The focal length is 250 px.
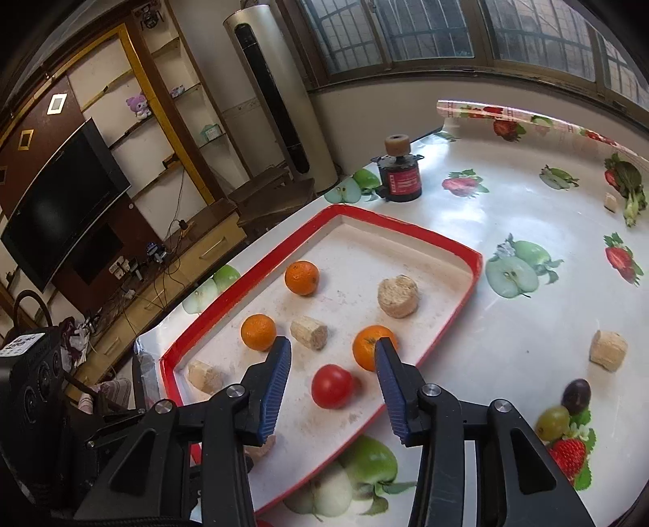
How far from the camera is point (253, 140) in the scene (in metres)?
1.821

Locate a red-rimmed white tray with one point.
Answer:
(466, 291)

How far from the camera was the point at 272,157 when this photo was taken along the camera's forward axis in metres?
1.978

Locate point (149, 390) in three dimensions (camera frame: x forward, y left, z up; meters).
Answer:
(0.210, 0.209, -0.129)

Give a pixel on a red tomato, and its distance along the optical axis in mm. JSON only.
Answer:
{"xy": [333, 385], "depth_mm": 165}

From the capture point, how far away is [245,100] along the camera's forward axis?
62.93 inches

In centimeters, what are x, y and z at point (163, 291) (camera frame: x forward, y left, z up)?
(144.3, 115.3, -8.5)

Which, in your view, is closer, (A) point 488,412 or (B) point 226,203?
(A) point 488,412

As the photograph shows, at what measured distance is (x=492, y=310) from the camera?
0.612 ft

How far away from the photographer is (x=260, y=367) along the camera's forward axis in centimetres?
9.4

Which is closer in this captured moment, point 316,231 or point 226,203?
point 316,231

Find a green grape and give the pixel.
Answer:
(553,422)

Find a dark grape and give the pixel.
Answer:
(577, 395)

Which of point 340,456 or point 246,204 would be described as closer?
point 340,456

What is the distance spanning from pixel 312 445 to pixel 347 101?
6.371 ft

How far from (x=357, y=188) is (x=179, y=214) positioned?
191.1cm

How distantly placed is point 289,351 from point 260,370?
2.5cm

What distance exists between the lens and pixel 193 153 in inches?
58.66

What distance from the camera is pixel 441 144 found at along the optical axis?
0.421 meters

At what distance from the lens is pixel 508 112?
0.289 metres

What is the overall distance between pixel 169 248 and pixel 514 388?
1999 millimetres
